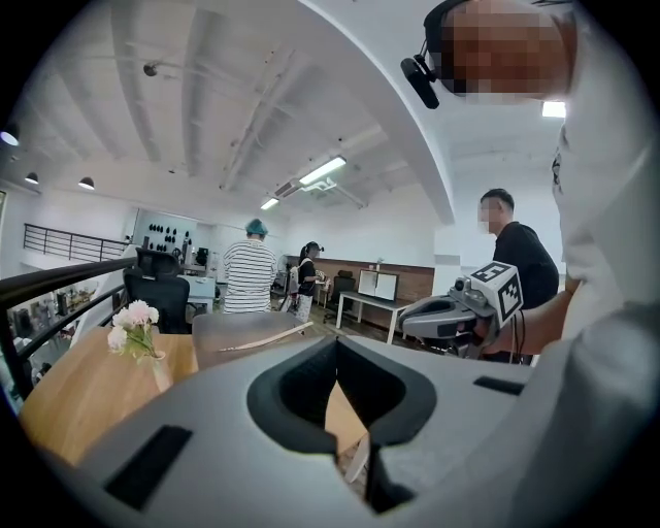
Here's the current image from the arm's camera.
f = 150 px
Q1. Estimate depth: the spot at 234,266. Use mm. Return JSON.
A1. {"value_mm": 1020}

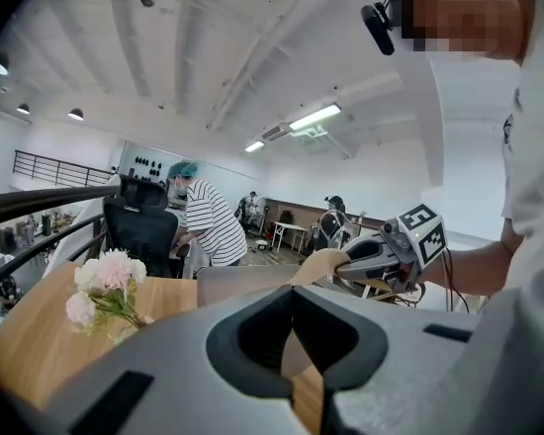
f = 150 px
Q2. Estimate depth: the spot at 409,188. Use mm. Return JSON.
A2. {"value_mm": 2044}

